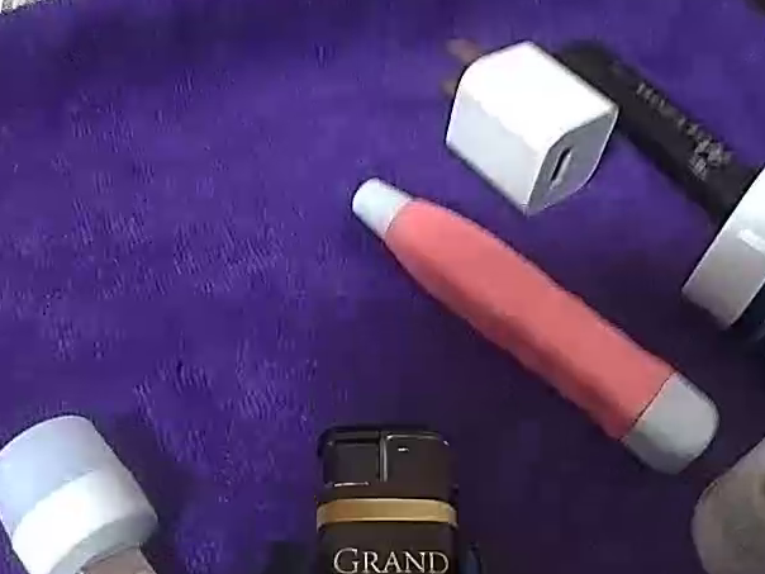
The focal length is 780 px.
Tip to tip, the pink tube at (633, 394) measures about 0.089 m.
